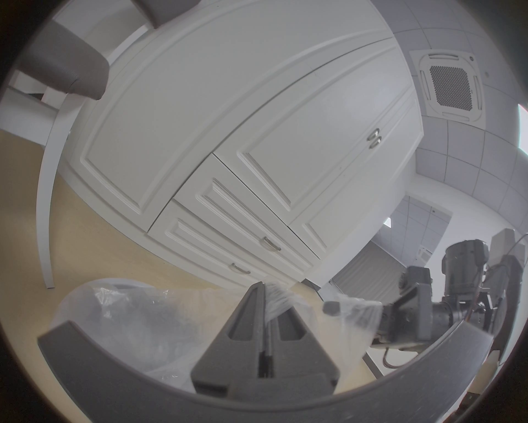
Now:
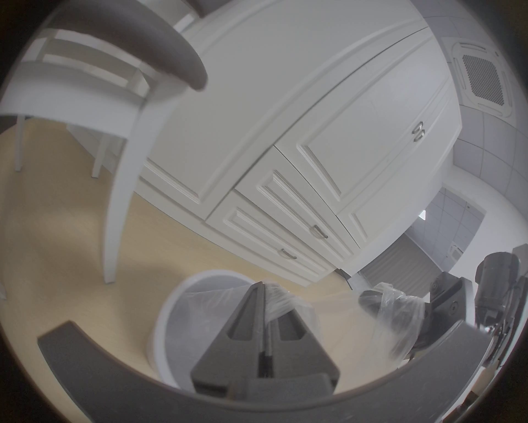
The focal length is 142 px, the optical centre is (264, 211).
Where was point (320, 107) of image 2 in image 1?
[262, 114]
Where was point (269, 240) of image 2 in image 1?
[217, 254]
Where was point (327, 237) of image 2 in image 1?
[280, 249]
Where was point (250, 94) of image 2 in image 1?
[190, 101]
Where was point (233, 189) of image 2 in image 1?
[172, 199]
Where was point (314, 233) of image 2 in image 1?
[265, 245]
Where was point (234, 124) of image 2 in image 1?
[172, 131]
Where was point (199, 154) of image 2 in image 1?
[139, 161]
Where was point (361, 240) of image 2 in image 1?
[320, 251]
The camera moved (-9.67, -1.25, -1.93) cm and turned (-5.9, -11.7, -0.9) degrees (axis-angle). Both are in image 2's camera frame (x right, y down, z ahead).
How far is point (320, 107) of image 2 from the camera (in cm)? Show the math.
Match in image 1: (262, 114)
Lens distortion: too large to triangulate
Estimated depth ~ 35.3 cm
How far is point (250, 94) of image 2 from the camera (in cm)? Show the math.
Match in image 1: (190, 101)
Lens distortion: too large to triangulate
Estimated depth ~ 32.0 cm
